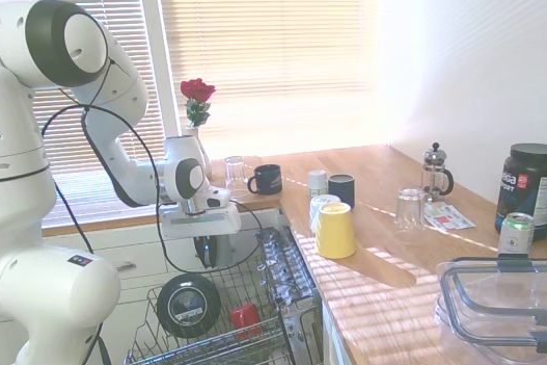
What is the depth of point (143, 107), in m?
0.711
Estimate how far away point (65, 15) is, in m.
0.491
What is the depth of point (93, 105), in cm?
67.7
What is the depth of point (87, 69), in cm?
52.4
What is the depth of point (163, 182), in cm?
85.6
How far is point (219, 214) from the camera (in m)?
1.006
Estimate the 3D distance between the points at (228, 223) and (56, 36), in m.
0.586
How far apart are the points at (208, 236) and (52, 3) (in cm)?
63.3
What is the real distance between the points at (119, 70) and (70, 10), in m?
0.154
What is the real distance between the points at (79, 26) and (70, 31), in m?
0.015
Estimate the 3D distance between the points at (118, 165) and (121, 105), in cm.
19.1
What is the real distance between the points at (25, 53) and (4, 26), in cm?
3.8
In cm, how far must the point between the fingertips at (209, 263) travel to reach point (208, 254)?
3.7
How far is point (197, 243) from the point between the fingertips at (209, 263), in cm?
6.8
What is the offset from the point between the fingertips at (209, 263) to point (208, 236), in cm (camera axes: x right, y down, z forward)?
0.7, -7.4, -4.7
